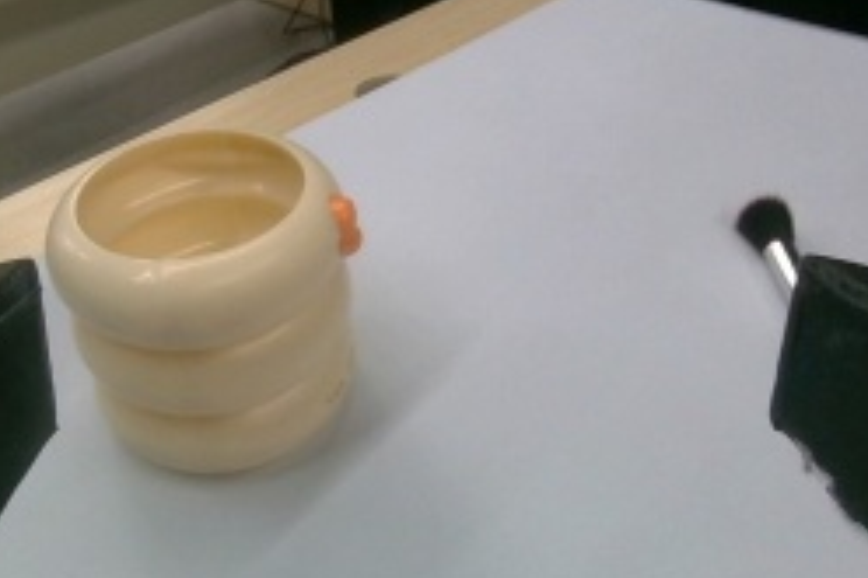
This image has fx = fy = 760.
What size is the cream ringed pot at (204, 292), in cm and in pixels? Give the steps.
Actual span ≈ 12.5 cm
Edges: (162, 139), (284, 452)
Span in the image = √((284 − 162)² + (452 − 139)²) = 336 px
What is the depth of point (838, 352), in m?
0.079
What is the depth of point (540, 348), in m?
0.324
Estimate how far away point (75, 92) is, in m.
1.831
